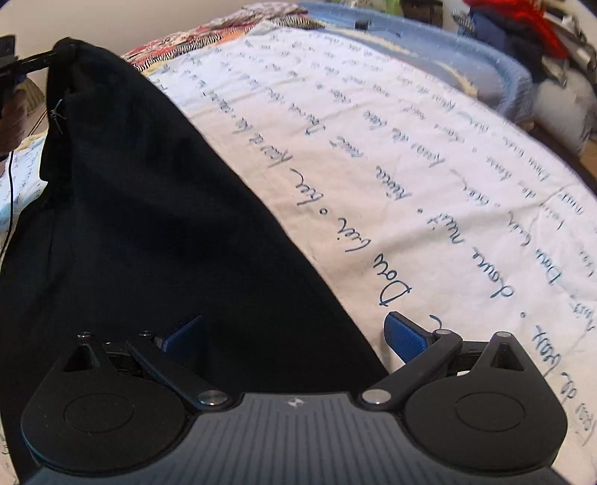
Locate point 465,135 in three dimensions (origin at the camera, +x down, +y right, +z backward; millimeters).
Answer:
(-146, 207, -281)

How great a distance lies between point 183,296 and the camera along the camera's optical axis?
0.179 meters

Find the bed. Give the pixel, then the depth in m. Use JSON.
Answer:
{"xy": [429, 157], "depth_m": 0.258}

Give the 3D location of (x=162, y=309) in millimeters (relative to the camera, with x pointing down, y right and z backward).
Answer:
(38, -92, -168)

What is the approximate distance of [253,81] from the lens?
0.402 m

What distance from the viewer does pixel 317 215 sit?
8.82 inches

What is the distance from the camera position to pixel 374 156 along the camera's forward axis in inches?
10.28

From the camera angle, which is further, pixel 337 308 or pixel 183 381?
pixel 337 308

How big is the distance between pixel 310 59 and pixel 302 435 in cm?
58.4

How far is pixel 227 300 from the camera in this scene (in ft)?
0.609

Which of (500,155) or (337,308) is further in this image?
(500,155)

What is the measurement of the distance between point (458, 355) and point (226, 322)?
0.143 meters

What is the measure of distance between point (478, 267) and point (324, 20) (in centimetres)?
126.0

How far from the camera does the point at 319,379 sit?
156 millimetres

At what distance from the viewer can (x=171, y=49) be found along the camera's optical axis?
818 millimetres

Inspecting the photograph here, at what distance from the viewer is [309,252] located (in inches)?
8.08

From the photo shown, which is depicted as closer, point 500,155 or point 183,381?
point 183,381

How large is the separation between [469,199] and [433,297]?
11.5 cm
